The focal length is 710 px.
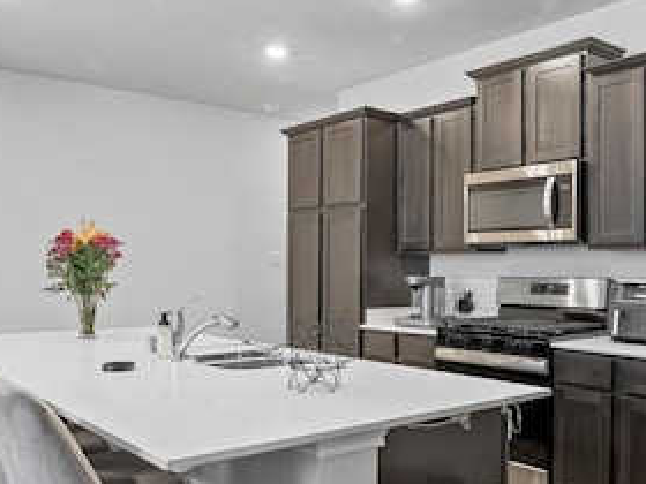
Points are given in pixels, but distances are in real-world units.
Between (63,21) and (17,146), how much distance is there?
4.96 ft

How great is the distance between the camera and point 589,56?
12.4 ft

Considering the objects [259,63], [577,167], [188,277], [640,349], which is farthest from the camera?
[188,277]

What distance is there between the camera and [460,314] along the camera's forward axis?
469 cm

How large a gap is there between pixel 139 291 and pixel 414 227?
257 cm

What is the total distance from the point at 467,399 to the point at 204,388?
0.77 meters

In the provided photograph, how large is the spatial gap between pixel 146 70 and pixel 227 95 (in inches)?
36.7

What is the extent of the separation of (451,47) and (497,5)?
32.1 inches

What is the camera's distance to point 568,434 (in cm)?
333

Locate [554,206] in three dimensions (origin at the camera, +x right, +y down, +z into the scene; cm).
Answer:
(127, -19, 383)

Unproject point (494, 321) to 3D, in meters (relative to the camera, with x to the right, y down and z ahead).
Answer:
(0.98, 0.45, 3.95)

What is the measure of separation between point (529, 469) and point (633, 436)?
61 centimetres

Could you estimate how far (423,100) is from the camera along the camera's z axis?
5.27 meters

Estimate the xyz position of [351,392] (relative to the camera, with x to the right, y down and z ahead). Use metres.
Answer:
(0.08, 0.42, 1.97)

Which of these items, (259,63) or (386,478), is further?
(259,63)

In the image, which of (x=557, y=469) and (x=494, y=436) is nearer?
(x=494, y=436)

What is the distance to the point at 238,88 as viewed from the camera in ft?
19.8

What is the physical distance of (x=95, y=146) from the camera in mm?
5951

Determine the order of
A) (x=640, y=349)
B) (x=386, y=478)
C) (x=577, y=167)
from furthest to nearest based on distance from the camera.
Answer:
(x=577, y=167), (x=640, y=349), (x=386, y=478)

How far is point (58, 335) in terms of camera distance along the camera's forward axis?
3785 millimetres

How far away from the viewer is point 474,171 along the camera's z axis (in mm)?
4424

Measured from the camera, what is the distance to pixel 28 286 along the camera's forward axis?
18.2 feet

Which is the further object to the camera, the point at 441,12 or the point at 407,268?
the point at 407,268
